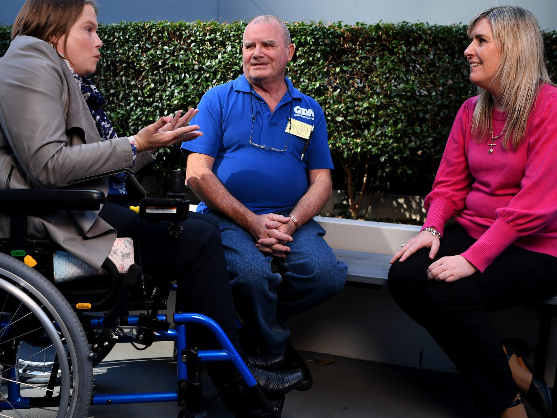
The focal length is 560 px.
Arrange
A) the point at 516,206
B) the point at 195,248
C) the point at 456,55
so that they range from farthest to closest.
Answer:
the point at 456,55, the point at 516,206, the point at 195,248

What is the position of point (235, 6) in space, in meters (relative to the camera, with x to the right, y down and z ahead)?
(-0.43, -2.02, 5.55)

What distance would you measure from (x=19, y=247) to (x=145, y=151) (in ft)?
1.71

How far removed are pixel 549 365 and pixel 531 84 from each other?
4.36 feet

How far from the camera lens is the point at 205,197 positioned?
252 centimetres

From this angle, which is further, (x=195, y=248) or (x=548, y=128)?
(x=548, y=128)

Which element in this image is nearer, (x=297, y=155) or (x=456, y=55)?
(x=297, y=155)

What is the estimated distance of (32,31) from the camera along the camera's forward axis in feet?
6.14

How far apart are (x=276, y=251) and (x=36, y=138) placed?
1132 mm

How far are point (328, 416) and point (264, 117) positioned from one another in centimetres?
137

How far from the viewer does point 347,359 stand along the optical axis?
2.97 metres

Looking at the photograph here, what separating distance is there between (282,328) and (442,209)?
89 centimetres

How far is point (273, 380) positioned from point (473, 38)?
1617 millimetres

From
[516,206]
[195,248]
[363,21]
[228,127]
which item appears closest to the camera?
[195,248]

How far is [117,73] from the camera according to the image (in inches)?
170

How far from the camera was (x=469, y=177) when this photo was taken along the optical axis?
2.54m

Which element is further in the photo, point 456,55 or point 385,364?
point 456,55

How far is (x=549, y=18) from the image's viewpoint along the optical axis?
471 cm

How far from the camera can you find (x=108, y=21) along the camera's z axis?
596cm

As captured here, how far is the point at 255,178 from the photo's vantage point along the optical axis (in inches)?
102

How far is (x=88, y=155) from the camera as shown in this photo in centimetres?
163

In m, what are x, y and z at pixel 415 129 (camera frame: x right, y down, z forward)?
(0.88, -0.51, 3.64)

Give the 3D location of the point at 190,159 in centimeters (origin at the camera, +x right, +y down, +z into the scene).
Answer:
(-41, -23, 260)
